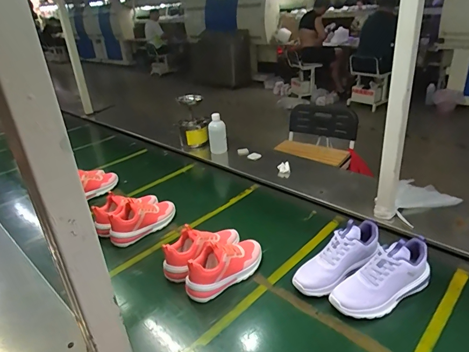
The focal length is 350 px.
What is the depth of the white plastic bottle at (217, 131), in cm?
161.1
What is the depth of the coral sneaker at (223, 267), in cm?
90.0
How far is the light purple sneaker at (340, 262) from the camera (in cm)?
87.5
